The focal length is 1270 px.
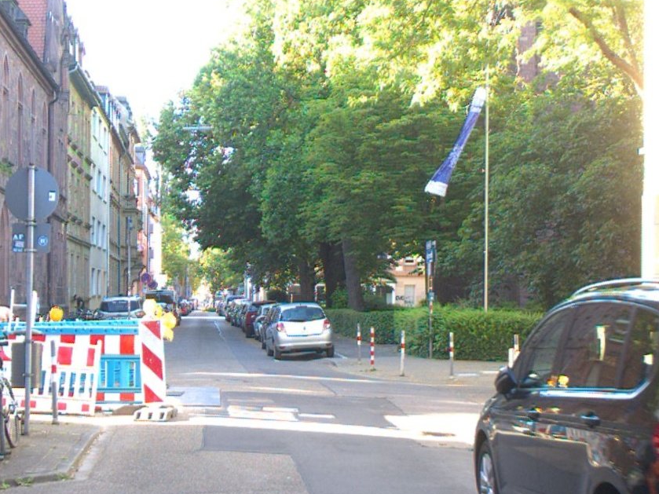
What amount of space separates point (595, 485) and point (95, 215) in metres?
64.8

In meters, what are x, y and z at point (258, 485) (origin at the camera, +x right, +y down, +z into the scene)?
(-0.59, 1.90, 10.48)

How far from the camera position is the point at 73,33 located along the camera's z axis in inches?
2079

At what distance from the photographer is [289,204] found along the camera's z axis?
49034mm

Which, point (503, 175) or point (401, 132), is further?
point (401, 132)

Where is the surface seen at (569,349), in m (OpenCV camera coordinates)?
(1.37, 0.56, 7.40)

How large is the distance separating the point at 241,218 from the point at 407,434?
161 ft

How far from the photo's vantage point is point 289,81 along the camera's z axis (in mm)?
56739

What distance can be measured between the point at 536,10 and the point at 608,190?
45.4 ft

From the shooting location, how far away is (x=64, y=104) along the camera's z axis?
5274 cm

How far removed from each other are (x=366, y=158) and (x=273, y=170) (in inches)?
234

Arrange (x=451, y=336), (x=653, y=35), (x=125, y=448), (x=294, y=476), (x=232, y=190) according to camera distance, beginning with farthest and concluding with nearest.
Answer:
(x=232, y=190) → (x=451, y=336) → (x=653, y=35) → (x=125, y=448) → (x=294, y=476)

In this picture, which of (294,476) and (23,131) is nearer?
(294,476)

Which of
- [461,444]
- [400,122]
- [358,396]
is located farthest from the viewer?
[400,122]

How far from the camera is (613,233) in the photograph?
3271 cm

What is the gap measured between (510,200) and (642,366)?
28.3m

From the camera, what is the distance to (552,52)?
32.1 m

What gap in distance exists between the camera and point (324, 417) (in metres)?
16.8

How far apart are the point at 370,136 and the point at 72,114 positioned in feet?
73.8

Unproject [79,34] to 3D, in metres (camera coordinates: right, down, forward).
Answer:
(-12.27, -9.93, 62.08)

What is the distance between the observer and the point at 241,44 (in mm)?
58490

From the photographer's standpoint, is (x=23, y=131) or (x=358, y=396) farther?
(x=23, y=131)

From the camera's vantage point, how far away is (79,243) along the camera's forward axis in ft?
204
